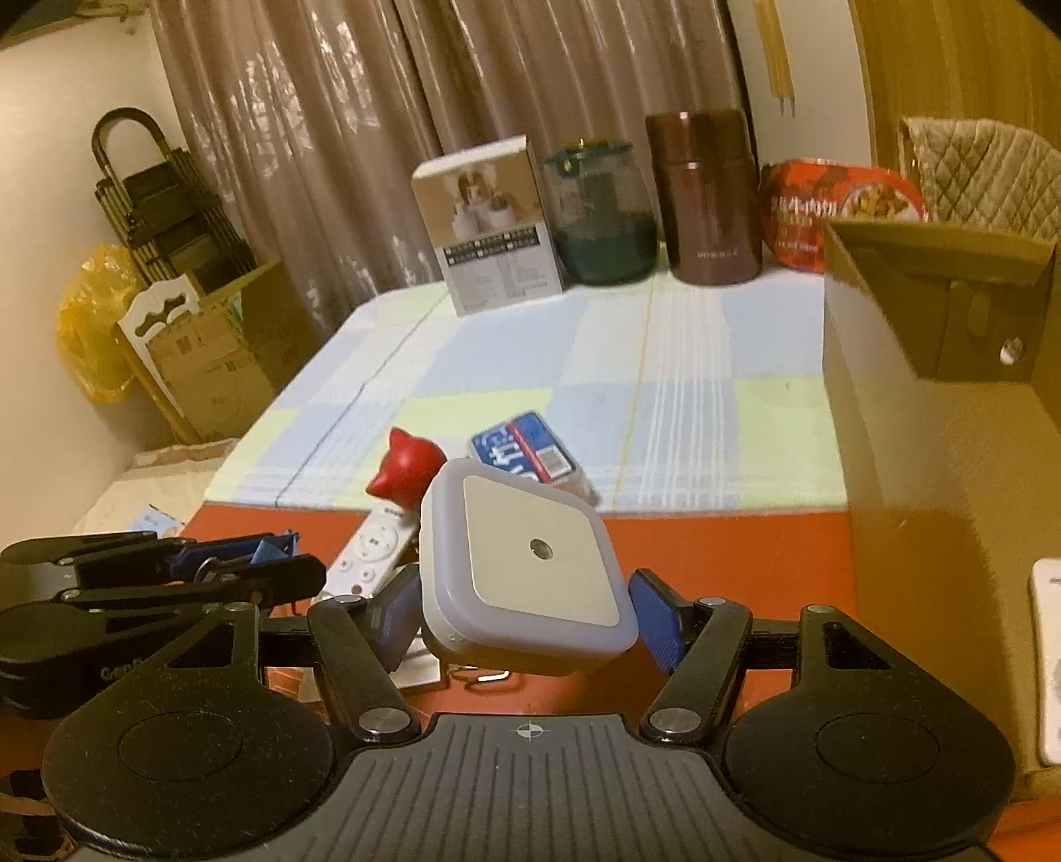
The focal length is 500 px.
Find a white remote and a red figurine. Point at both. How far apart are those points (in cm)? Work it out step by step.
White remote: pixel (363, 567), depth ~ 29.6 cm
Red figurine: pixel (410, 462), depth ~ 29.7 cm
Difference in the image plane ~ 7.3 cm
Depth difference = 29.7 - 29.6 = 0.1 cm
Total distance = sqrt(difference in the image plane**2 + depth difference**2) = sqrt(7.3**2 + 0.1**2) = 7.3 cm
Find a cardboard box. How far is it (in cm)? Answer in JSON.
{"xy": [481, 199], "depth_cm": 49.0}
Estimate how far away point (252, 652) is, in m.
0.07
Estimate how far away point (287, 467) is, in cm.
43.8
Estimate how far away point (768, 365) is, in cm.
36.6
